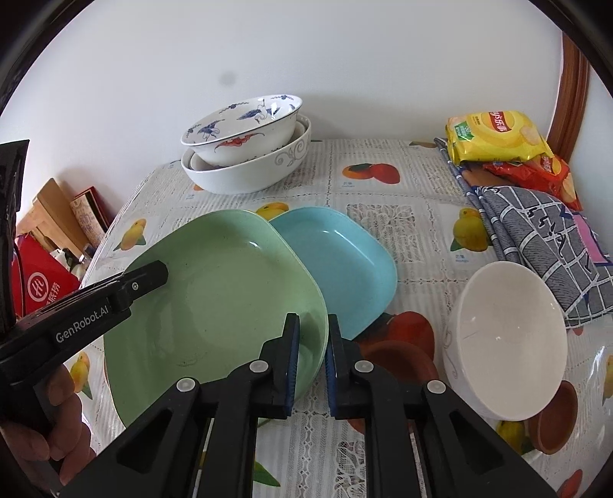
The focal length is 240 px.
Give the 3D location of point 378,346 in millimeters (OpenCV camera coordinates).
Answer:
(47, 59, 153)

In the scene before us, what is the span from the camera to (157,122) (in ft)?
1.177

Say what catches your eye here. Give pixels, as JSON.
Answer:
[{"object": "checked dishcloth", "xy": [536, 234]}]

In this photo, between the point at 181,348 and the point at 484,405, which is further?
the point at 181,348

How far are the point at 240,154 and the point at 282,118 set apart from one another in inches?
2.60

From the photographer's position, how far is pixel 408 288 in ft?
0.678

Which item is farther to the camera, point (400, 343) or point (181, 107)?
point (181, 107)

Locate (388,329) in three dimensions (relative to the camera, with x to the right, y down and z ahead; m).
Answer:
(0.065, 0.057, 0.187)

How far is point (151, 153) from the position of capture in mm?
416

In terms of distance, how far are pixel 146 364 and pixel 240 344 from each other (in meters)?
0.080

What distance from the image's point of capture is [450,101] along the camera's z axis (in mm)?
305

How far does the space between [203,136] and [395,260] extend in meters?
0.332

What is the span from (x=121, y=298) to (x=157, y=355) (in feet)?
0.185

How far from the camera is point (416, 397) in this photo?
0.064 meters

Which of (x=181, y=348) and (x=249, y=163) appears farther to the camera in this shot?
(x=249, y=163)

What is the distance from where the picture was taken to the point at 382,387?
0.216 feet

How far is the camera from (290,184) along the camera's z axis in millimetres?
313

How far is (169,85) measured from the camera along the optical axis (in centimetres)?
30.0
